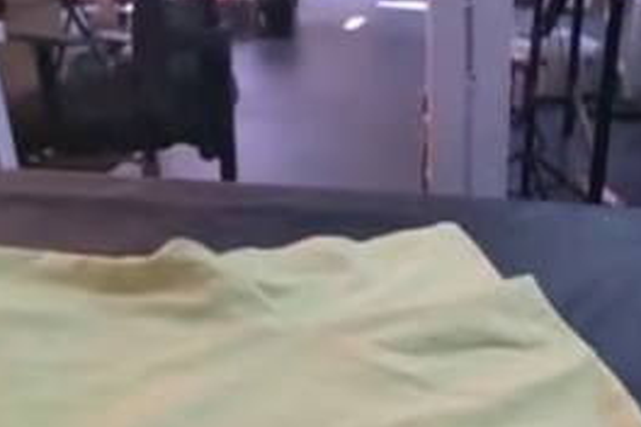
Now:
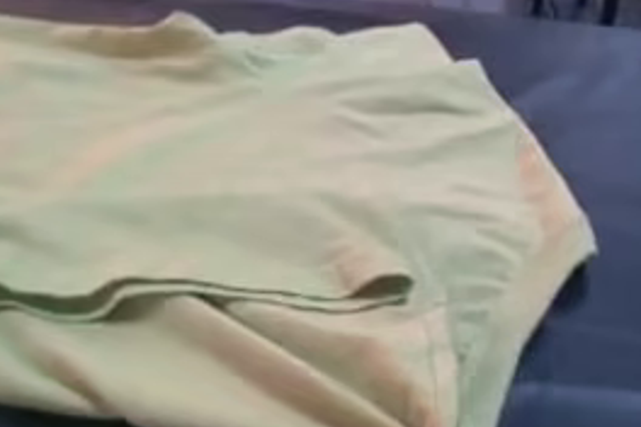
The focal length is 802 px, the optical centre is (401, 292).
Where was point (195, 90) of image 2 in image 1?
[201, 334]
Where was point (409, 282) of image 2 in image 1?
out of view
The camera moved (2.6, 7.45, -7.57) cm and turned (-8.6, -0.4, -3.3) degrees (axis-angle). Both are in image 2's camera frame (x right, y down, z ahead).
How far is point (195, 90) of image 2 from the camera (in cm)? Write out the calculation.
In image 1: (201, 334)
Lens distortion: small
Without the rotation = (201, 334) rotated by (8.6, 0.4, 3.3) degrees = (207, 202)
Parallax in y = 202 − 90 = 112 px
Pixels from centre = 202 − 292 = -90 px
Depth = (focal length × move down − pixels from centre × move ahead) ÷ parallax = (802 × 7.45 − (-90) × (-7.57)) ÷ 112 = (5974.9 − 681.3) ÷ 112 = 5293.6 ÷ 112 = 47.3 cm
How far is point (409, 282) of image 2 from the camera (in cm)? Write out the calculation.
In image 1: out of view, so can't triangulate
Depth by eye ≈ 31.6 cm
